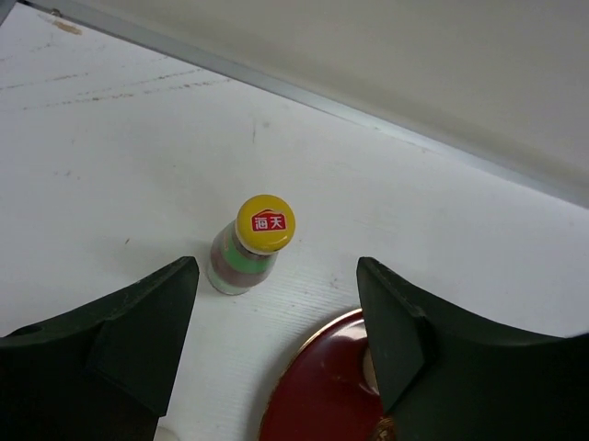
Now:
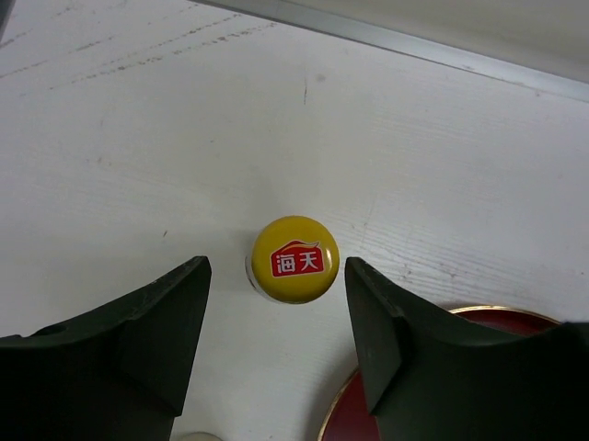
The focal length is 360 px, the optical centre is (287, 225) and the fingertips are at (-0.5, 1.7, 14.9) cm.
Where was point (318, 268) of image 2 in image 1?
[282, 227]
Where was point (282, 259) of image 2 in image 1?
[259, 220]
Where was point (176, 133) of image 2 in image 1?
[142, 157]
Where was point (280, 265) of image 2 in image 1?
[257, 224]
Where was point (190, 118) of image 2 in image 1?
[156, 145]
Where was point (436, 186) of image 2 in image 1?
[354, 214]
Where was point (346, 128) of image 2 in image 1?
[286, 164]
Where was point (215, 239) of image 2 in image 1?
[174, 246]
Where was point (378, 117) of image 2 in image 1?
[310, 157]
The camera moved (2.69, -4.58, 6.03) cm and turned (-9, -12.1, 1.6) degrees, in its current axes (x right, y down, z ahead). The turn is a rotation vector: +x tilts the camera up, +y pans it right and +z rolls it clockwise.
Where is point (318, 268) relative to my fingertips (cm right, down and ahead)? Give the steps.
Match in image 1: (282, 227)
Lens distortion: small
With the camera's turn undone = (282, 227) rotated by (9, 12.1, -1.6) degrees = (359, 168)
Parallax in y = 168 - 268 = -100 px
Pixels from centre = 168 - 225 = -57 px
Depth = (focal length * move down - pixels from centre * move ahead) / parallax = (360 * (-4.58) - (-57) * 6.03) / (-100) = (-1648.8 - (-343.71)) / (-100) = -1305.09 / (-100) = 13.1 cm
Right of the camera = (x - centre x) * depth / focal length = (318 - 287) * 13.1 / 360 = 1.1 cm
Down from the camera = (y - centre y) * depth / focal length = (268 - 225) * 13.1 / 360 = 1.6 cm
From the fingertips = (right, down, depth) - fingertips = (1.1, 1.6, 13.1) - (-0.5, 1.7, 14.9) = (1.6, -0.1, -1.8) cm
Between the fingers? maybe
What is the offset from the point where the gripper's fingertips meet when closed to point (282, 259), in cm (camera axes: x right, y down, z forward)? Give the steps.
Match in image 1: (259, 220)
Lens distortion: small
With the camera's turn undone = (259, 220) rotated by (9, 12.1, -1.6) degrees = (335, 162)
Parallax in y = 162 - 259 = -97 px
Pixels from centre = 162 - 225 = -63 px
Depth = (focal length * move down - pixels from centre * move ahead) / parallax = (360 * (-4.58) - (-63) * 6.03) / (-97) = (-1648.8 - (-379.89)) / (-97) = -1268.91 / (-97) = 13.1 cm
Right of the camera = (x - centre x) * depth / focal length = (282 - 287) * 13.1 / 360 = -0.2 cm
Down from the camera = (y - centre y) * depth / focal length = (259 - 225) * 13.1 / 360 = 1.2 cm
From the fingertips = (right, down, depth) - fingertips = (-0.2, 1.2, 13.1) - (-0.5, 1.7, 14.9) = (0.3, -0.5, -1.8) cm
Between the fingers? maybe
